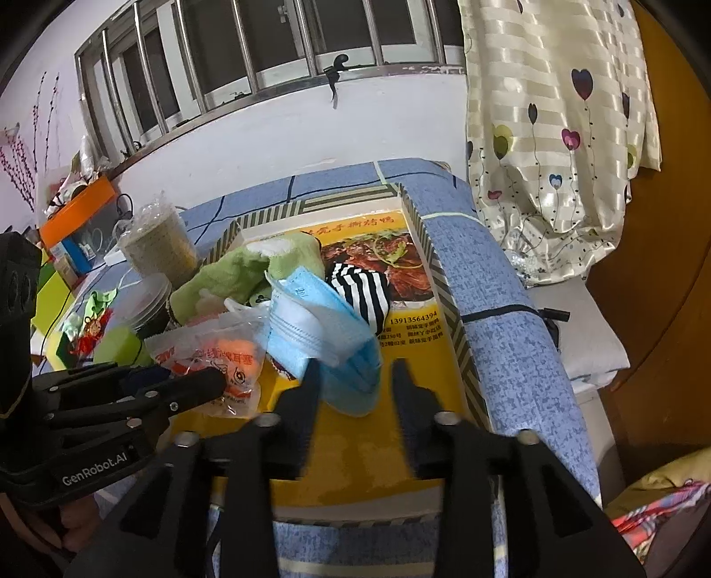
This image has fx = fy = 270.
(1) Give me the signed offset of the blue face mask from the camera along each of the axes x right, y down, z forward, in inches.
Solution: [-0.8, 0.5, 5.3]
